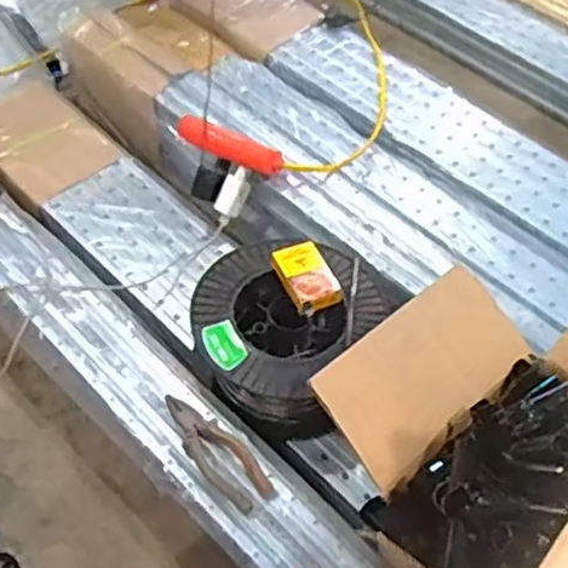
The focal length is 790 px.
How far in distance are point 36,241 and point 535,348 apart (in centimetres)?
66.5

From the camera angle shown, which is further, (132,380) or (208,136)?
(208,136)

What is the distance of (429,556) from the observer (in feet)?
2.416

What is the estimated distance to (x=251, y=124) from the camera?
1.250m

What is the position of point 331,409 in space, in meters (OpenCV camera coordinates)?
(0.047, 0.125, 0.779)

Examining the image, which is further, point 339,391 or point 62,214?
point 62,214

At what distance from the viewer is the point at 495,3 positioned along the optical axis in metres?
1.583

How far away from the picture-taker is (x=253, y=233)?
4.047ft

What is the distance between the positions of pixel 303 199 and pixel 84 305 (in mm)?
346

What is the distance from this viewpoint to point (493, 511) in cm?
74.6

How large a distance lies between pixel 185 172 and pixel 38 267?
0.346 meters

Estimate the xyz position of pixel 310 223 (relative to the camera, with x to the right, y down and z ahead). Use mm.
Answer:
(38, -86, 1124)

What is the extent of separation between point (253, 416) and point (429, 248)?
1.096 feet

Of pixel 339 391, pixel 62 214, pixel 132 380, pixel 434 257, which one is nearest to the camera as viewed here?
pixel 339 391

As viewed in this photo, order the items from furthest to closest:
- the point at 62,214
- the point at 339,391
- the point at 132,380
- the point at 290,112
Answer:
the point at 290,112 → the point at 62,214 → the point at 132,380 → the point at 339,391

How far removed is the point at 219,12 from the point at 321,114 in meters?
0.350

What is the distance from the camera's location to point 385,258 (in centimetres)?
106.5

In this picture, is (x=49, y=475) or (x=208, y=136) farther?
(x=208, y=136)

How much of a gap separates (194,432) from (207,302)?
17.0 cm

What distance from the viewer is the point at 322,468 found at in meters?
0.942

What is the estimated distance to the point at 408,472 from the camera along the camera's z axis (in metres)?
0.815

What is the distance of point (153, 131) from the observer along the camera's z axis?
1.275 metres

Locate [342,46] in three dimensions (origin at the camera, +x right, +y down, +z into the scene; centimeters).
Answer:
(10.5, -43.0, 145.2)
